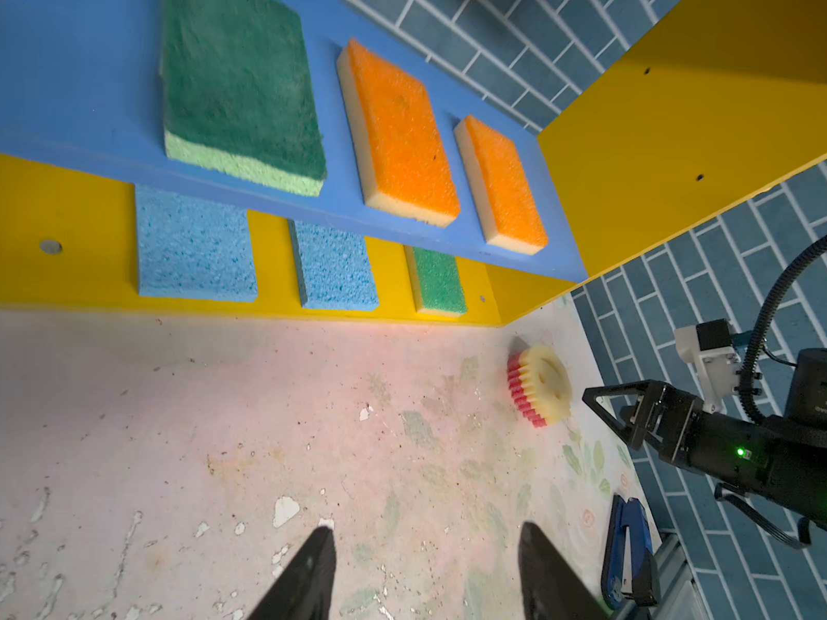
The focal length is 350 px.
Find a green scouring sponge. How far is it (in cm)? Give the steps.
Pixel: (241, 125)
Opposite edges: (164, 97), (312, 97)
Size in the image = 312 - 164 = 148 px
Physical size ≈ 7.5 cm
Depth = focal length · physical size / size in the image = 350 · 7.5 / 148 = 17.7 cm
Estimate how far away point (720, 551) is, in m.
0.614
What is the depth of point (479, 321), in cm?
48.5
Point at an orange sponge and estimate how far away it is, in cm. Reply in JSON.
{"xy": [403, 166], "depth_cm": 22.8}
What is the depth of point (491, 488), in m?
0.408
